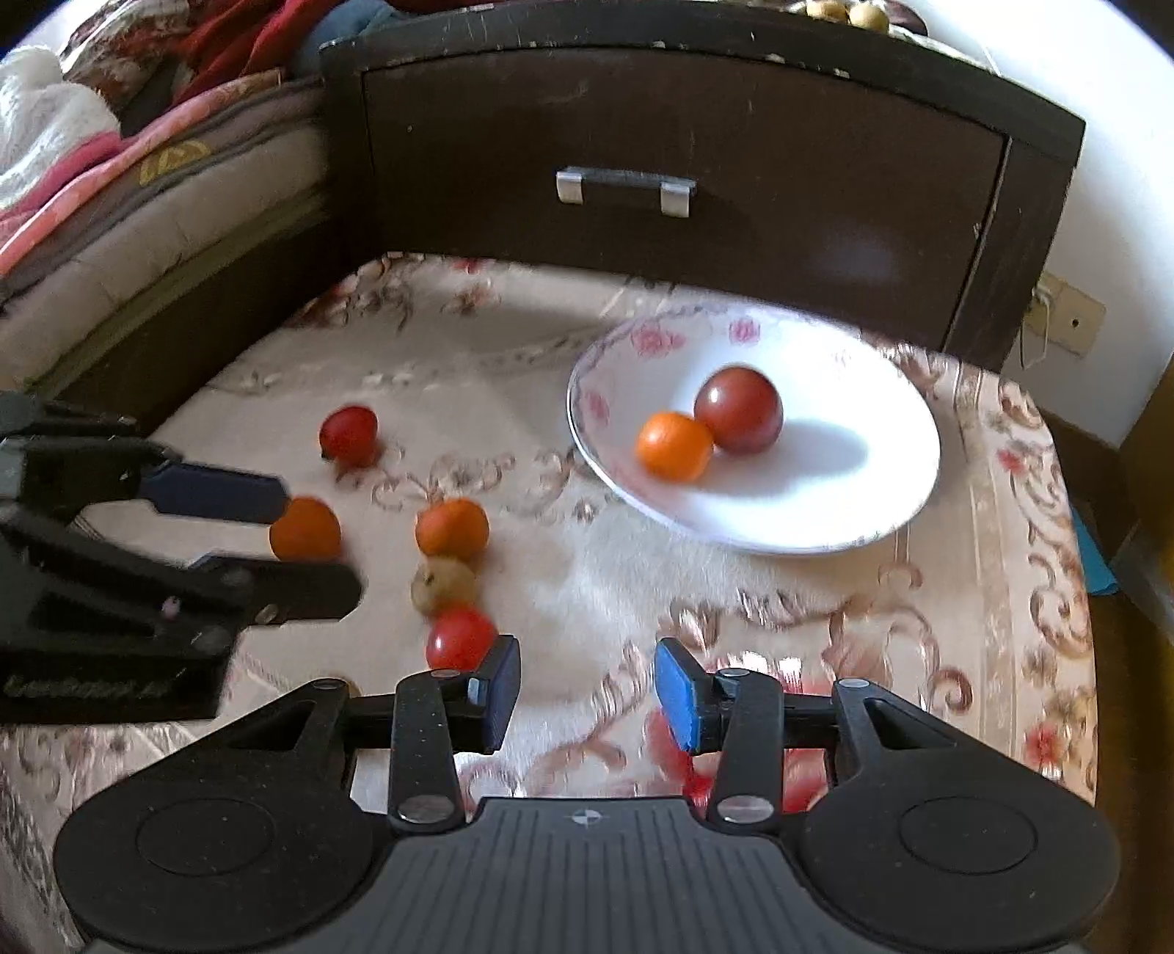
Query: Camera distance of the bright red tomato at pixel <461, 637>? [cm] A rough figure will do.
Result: 19 cm
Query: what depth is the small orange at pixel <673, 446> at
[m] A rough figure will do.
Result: 0.23 m
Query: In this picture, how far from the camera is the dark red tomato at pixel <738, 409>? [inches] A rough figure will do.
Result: 9 in
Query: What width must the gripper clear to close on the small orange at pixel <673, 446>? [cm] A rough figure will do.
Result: 3 cm
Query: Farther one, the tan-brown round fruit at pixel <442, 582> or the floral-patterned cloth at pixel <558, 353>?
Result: The floral-patterned cloth
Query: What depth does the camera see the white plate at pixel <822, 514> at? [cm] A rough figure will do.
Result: 23 cm
